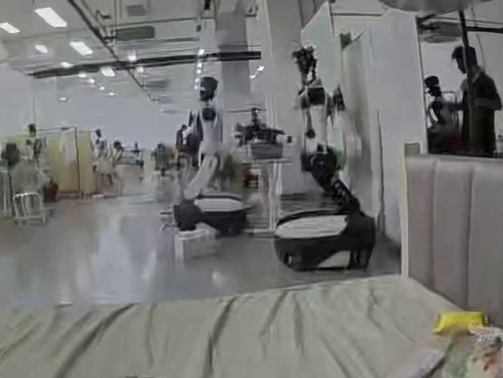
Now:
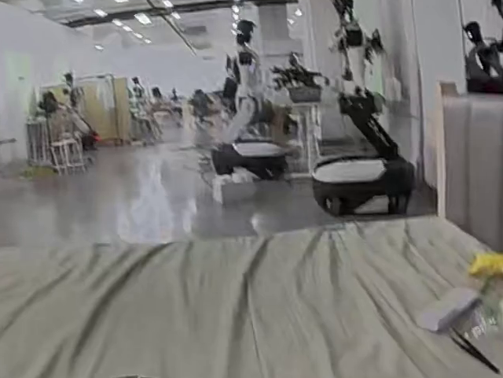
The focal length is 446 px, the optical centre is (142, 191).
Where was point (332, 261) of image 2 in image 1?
[296, 324]
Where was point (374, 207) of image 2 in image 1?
[335, 262]
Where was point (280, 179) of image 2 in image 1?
[241, 234]
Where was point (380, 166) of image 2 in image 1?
[342, 222]
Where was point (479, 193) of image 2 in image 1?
[443, 251]
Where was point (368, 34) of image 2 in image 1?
[330, 92]
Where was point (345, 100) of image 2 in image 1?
[307, 157]
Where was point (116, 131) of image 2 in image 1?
[77, 184]
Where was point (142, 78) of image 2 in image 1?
[105, 131]
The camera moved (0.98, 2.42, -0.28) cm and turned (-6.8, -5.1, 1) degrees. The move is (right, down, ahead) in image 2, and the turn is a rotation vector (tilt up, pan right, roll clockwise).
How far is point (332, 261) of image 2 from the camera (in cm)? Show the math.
Same point in image 1: (296, 324)
Lens distortion: too large to triangulate
Estimated depth: about 95.8 cm
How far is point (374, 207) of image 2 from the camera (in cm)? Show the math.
Same point in image 1: (335, 262)
Lens distortion: too large to triangulate
Estimated depth: about 271.4 cm
